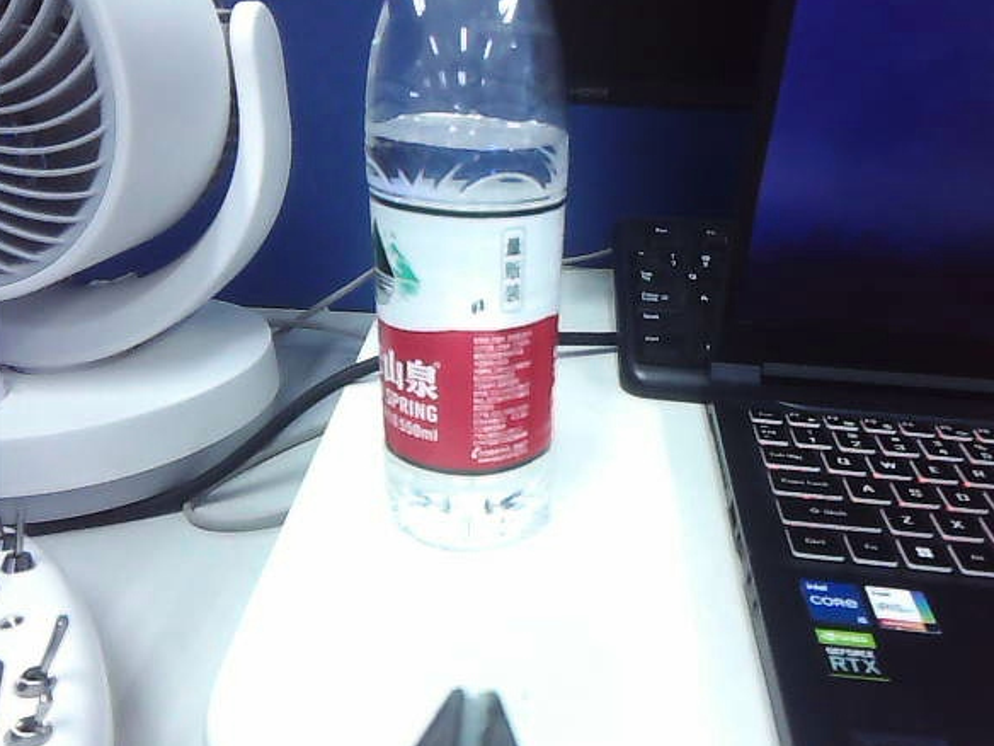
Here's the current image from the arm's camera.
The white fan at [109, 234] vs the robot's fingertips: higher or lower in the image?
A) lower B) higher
B) higher
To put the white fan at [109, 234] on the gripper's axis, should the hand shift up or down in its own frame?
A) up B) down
B) down
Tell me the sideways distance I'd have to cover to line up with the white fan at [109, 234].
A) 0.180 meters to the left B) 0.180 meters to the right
A) 0.180 meters to the left
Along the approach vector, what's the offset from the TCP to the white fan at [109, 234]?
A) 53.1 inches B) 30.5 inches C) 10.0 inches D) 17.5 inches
C) 10.0 inches
